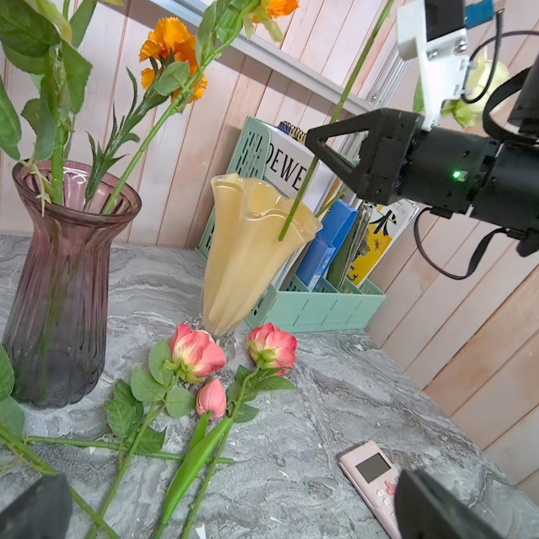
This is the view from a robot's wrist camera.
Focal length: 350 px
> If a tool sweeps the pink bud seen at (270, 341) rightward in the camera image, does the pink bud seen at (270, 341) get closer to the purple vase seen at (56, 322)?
No.
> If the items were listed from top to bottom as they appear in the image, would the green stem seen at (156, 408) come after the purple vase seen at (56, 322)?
Yes.
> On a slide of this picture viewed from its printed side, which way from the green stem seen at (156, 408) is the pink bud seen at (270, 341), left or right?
Right.
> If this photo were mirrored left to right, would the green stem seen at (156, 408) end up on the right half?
Yes.
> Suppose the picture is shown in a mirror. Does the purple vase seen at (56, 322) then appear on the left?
No.
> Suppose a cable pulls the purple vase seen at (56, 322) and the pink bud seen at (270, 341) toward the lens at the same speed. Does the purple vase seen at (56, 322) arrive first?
Yes.
